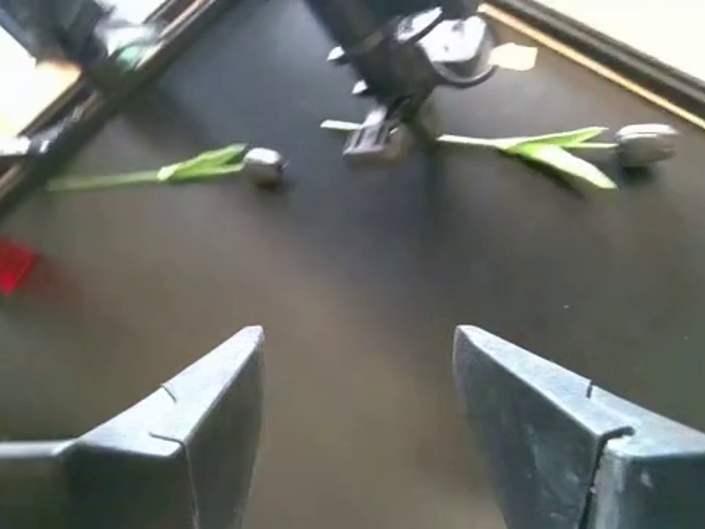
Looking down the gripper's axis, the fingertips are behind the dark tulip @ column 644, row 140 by 34cm.
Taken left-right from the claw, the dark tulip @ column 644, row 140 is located 27cm to the right.
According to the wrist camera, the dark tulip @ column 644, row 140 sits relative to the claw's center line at 1cm up.
